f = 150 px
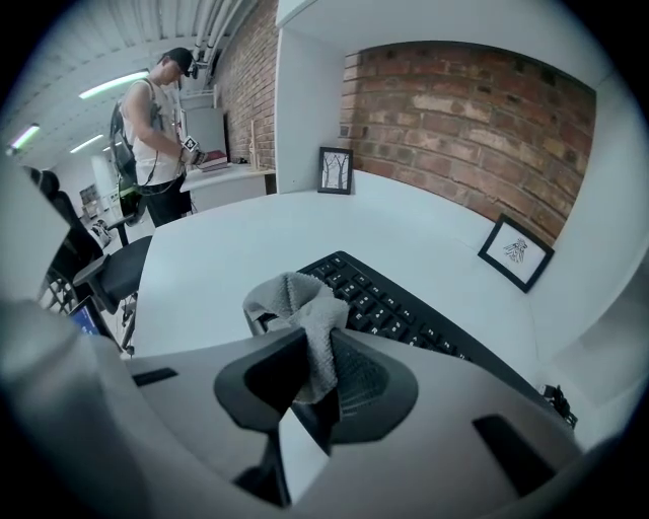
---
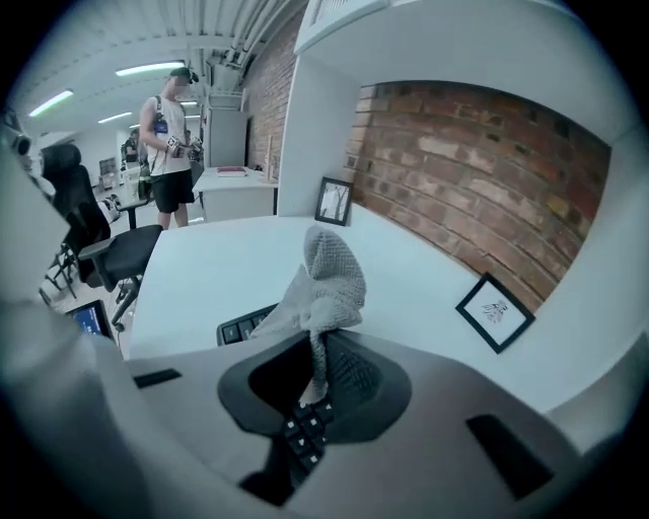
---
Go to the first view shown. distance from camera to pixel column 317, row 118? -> Approx. 391 mm.
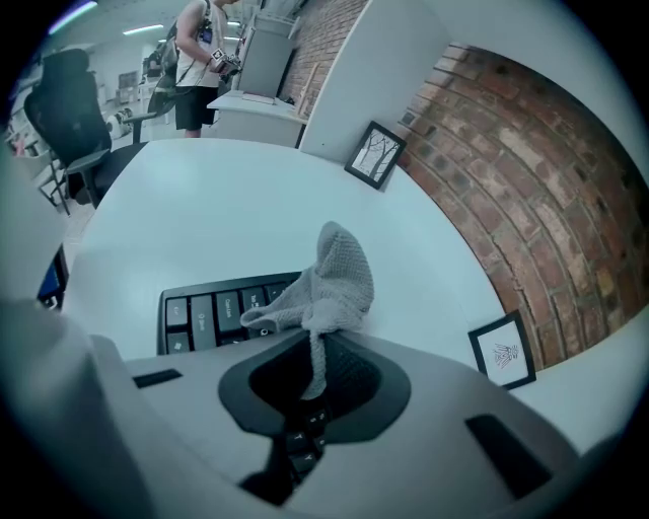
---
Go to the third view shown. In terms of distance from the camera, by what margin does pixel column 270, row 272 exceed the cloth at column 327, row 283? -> Approx. 33 mm.
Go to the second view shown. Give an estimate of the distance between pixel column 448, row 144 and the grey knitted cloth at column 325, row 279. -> Approx. 496 mm.
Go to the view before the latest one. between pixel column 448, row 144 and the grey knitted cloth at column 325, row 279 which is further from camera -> Pixel column 448, row 144.
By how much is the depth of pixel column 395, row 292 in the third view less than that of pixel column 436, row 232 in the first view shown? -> 138 mm.
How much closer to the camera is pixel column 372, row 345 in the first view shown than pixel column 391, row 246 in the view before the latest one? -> 358 mm.
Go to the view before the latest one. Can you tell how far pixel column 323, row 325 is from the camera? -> Approx. 99 mm.
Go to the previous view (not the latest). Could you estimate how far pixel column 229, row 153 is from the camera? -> Approx. 1689 mm.
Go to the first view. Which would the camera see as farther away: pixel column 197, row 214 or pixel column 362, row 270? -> Pixel column 197, row 214.
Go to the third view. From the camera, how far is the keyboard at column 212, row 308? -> Approx. 94 mm.
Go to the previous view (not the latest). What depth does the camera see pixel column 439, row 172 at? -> Approx. 337 mm.
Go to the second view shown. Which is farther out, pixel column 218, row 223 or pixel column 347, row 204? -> Pixel column 347, row 204.
